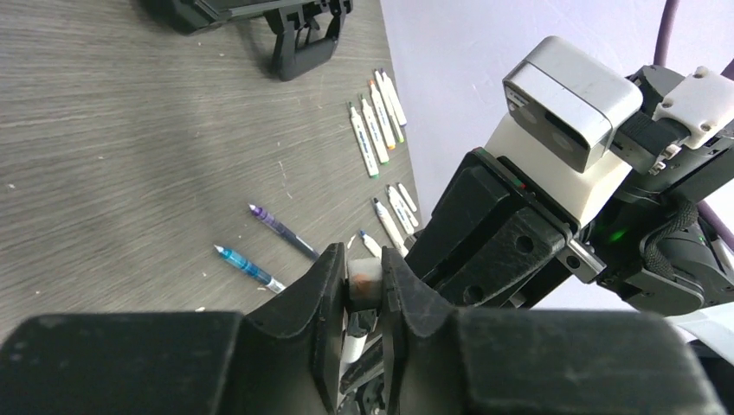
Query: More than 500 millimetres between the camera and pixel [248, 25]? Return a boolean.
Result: False
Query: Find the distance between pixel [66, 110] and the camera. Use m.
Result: Approx. 0.200 metres.
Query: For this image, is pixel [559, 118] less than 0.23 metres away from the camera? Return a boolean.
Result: True
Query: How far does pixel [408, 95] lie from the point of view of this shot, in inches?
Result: Approx. 27.2 inches.
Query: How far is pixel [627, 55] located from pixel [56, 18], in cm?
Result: Approx. 68.0 centimetres.
